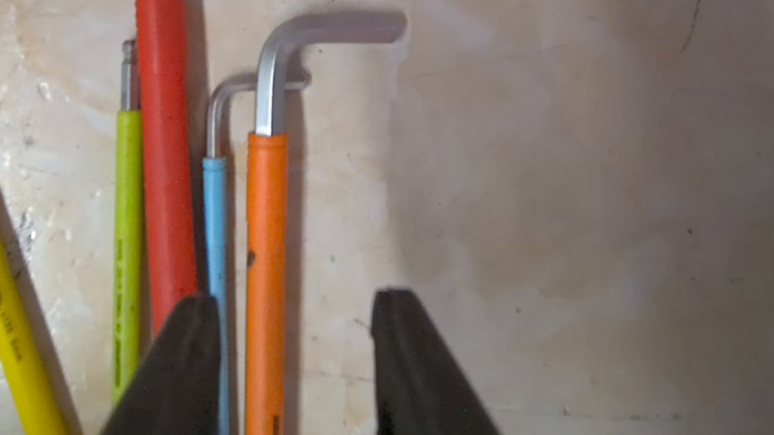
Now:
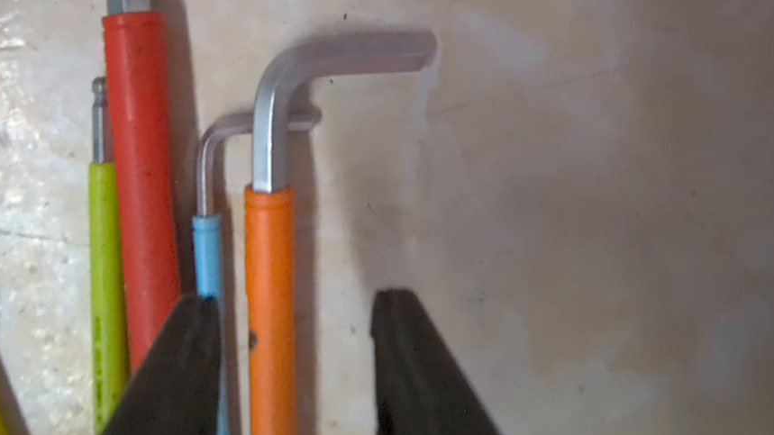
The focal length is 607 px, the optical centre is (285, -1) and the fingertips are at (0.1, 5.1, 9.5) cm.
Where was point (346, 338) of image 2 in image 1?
[327, 265]
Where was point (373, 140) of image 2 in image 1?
[353, 100]
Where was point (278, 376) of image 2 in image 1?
[271, 289]
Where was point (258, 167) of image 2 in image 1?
[260, 116]
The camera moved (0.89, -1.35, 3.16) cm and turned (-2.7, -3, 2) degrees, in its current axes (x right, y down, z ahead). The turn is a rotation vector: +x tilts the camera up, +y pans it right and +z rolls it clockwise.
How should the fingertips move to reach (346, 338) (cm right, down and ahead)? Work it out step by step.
Match in image 1: (327, 265)
Lens distortion: small
Corrected for the turn = (327, 265) rotated by (2.7, 3, -2) degrees = (367, 231)
Parallax in y = 231 - 338 = -107 px
Pixels from centre = 231 - (-1) = 232 px
Depth = (focal length × move down - pixels from centre × move ahead) / parallax = (607 × (-1.35) - 232 × 3.16) / (-107) = (-819.45 - 733.12) / (-107) = -1552.57 / (-107) = 14.5 cm
Right of the camera ≈ 1.4 cm
Down from the camera ≈ 7.6 cm
Offset = (right, down, depth) - fingertips = (1.4, 7.6, 14.5) - (0.1, 5.1, 9.5) = (1.3, 2.5, 5.0) cm
Between the fingers? no
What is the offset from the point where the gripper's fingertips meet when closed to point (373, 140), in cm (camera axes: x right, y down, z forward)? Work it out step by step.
Match in image 1: (353, 100)
Lens distortion: small
Corrected for the turn = (353, 100) rotated by (2.7, 3, -2) degrees = (388, 68)
Parallax in y = 68 - 140 = -72 px
Pixels from centre = 68 - (-1) = 69 px
Depth = (focal length × move down - pixels from centre × move ahead) / parallax = (607 × (-1.35) - 69 × 3.16) / (-72) = (-819.45 - 218.04) / (-72) = -1037.49 / (-72) = 14.4 cm
Right of the camera ≈ 2.1 cm
Down from the camera ≈ 3.1 cm
Offset = (right, down, depth) - fingertips = (2.1, 3.1, 14.4) - (0.1, 5.1, 9.5) = (2.0, -2.0, 4.9) cm
Between the fingers? no
